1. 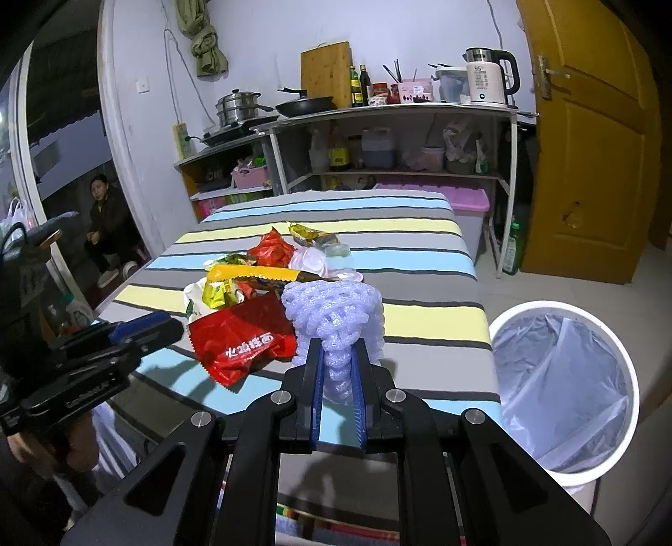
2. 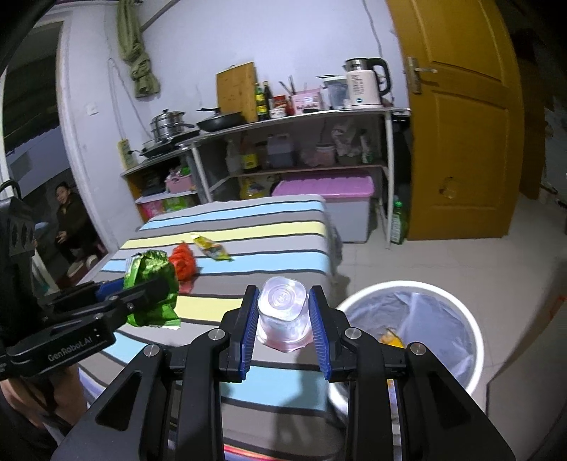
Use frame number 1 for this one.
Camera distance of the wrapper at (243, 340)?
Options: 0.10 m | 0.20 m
0.20 m
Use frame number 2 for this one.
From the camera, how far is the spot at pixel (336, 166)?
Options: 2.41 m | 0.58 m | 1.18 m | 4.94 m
1.18 m
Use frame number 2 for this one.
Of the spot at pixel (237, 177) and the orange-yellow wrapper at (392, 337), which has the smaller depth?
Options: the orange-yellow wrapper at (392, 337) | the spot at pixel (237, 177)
the orange-yellow wrapper at (392, 337)
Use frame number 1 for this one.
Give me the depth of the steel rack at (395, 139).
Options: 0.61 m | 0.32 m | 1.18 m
1.18 m
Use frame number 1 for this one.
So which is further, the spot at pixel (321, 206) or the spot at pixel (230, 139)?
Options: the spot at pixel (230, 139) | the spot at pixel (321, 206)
the spot at pixel (230, 139)
